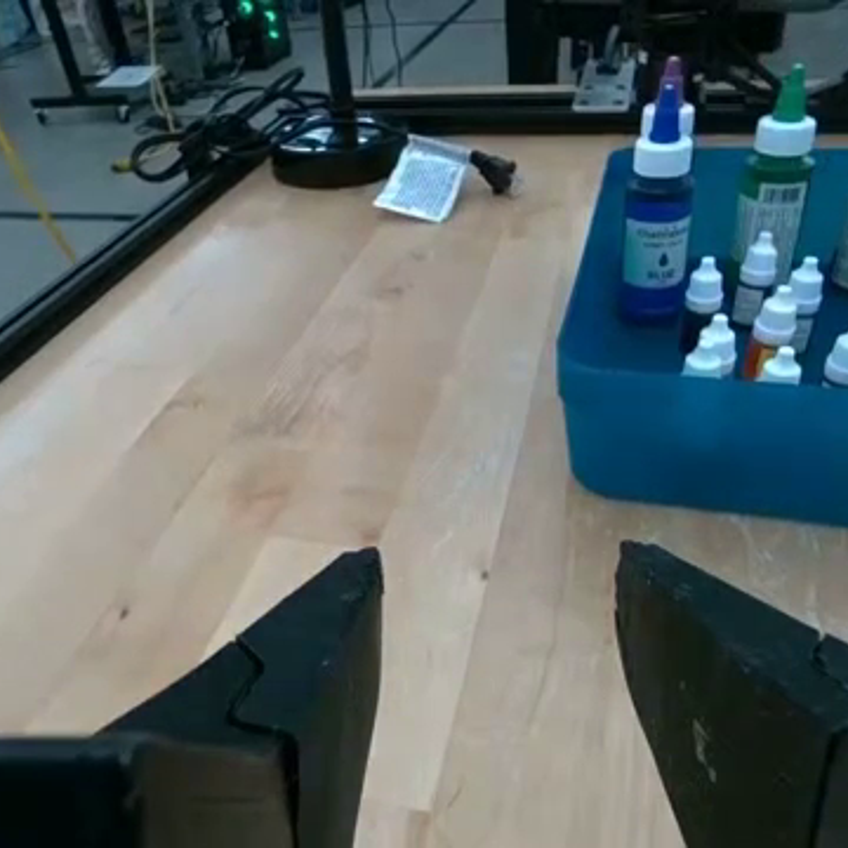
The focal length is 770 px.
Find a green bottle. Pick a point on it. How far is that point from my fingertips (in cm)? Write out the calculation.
Where the fingertips would meet: pixel (491, 565), depth ≈ 11.0 cm
Green bottle: pixel (778, 168), depth ≈ 38.8 cm
Ahead = object depth − fingertip depth = 38.8 − 11.0 = 27.8 cm
Right of the fingertips ≈ 17.3 cm
Down from the fingertips ≈ -15.4 cm
Straight-line distance = √(ahead² + right² + down²) = √(27.8² + 17.3² + (-15.4)²) = 36.2 cm
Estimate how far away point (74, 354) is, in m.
0.465
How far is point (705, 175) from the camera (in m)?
0.476
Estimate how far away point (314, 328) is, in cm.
46.9
